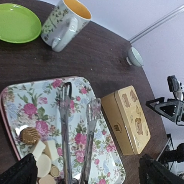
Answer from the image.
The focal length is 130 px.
Question: Approach-axis distance from fingertips to the floral tray at (43, 92), please. No need to be exact.
Answer: roughly 16 centimetres

Question: Approach-axis distance from fingertips to the chocolate at (43, 165), please. No need to be exact.
Answer: roughly 5 centimetres

Question: how far should the hand go to the side and up or down to be in front of the chocolate at (43, 165)
No need to be exact.
Answer: 7 centimetres to the left; 9 centimetres down

Question: Sideways, where's the floral tray at (43, 92) compared to the fingertips? No need to be exact.
Answer: 9 centimetres to the left

